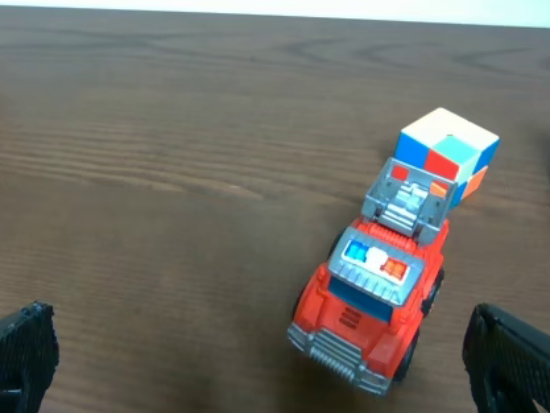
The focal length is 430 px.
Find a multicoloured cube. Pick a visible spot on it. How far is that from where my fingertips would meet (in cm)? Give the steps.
Where the fingertips would meet: at (249, 328), depth ≈ 9.5 cm
Multicoloured cube: at (445, 144), depth ≈ 29.4 cm
Forward = object depth - fingertip depth = 29.4 - 9.5 = 19.9 cm
Right of the fingertips ≈ 13.3 cm
Down from the fingertips ≈ -5.6 cm
Straight-line distance = √(forward² + right² + down²) = √(19.9² + 13.3² + (-5.6)²) = 24.6 cm
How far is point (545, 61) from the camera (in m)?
0.484
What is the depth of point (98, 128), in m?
0.399
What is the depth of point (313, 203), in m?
0.324
